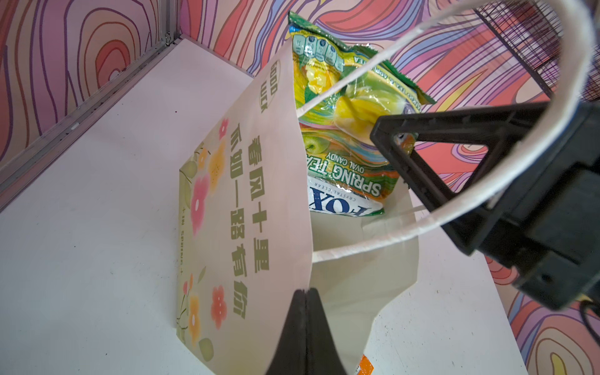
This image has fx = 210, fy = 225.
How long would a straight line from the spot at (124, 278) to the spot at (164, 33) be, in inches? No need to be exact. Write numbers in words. twenty-one inches
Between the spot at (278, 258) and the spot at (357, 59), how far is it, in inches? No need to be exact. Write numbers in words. six inches
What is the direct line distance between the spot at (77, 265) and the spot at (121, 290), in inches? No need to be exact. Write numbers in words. two inches
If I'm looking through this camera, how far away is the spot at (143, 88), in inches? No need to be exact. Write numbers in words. sixteen inches
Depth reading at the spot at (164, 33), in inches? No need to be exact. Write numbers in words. twenty inches
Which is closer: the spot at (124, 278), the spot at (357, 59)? the spot at (357, 59)
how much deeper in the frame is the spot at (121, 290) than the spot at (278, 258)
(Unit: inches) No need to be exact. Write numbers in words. six inches
